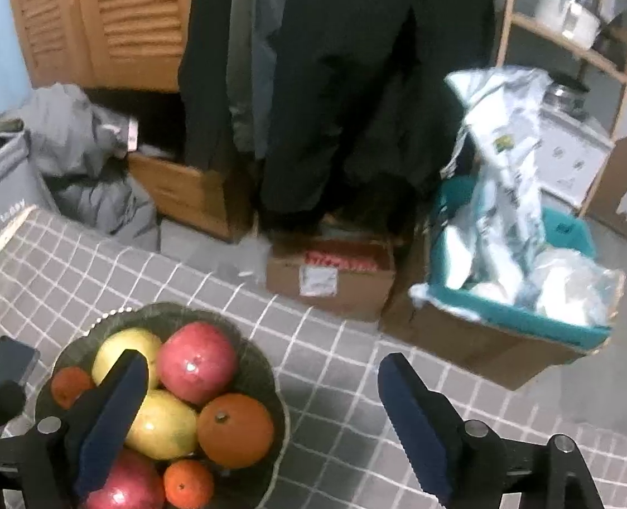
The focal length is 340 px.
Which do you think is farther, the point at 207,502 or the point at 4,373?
the point at 4,373

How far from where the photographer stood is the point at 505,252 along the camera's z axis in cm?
48.2

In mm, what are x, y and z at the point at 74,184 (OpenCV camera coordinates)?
(-574, -179, 682)

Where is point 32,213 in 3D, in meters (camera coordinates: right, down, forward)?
(-0.444, -0.073, 0.415)

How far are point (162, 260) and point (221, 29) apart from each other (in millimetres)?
357

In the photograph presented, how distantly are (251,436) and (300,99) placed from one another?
39.1cm

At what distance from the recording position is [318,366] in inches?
12.78

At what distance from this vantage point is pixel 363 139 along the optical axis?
0.558 metres

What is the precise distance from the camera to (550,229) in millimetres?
584

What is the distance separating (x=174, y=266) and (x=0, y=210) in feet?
1.148

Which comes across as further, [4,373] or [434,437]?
[4,373]

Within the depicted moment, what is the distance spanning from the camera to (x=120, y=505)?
0.559 feet

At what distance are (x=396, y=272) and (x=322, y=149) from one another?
1.099 ft

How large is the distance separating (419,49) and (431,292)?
342mm

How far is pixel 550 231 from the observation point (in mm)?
584

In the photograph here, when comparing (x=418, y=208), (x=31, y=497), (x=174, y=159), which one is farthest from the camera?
(x=174, y=159)

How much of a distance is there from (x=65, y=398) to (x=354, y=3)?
540 mm

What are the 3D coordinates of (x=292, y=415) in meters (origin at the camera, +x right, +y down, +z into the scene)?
(-0.016, 0.147, 0.293)

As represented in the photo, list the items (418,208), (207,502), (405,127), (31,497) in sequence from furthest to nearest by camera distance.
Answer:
(418,208) → (405,127) → (207,502) → (31,497)

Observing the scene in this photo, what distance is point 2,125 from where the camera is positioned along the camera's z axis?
1.433 feet

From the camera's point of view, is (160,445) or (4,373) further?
(4,373)

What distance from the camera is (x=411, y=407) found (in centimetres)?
8.8

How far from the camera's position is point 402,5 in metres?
0.361
